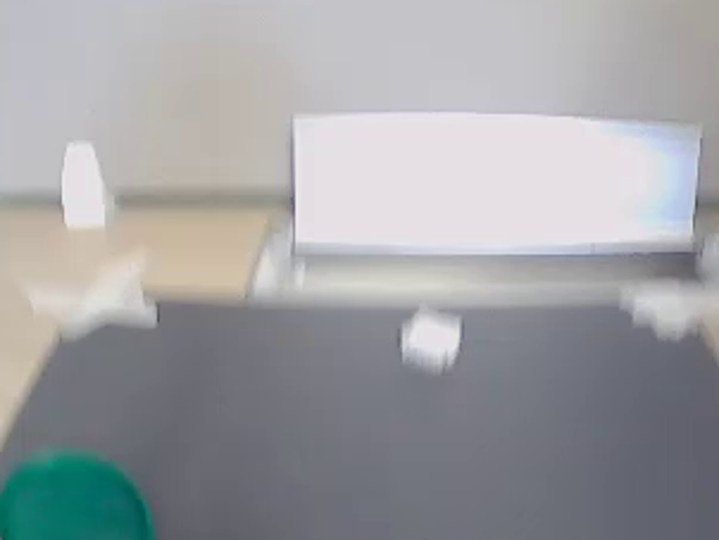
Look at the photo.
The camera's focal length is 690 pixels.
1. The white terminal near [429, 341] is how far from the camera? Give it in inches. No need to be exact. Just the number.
14
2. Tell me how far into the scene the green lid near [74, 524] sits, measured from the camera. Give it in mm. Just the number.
236
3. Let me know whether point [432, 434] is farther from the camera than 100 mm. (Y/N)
Y
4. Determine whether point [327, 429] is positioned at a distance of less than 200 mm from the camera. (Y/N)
N
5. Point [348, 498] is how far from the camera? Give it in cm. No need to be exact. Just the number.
27
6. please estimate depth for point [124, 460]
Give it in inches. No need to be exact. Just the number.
11
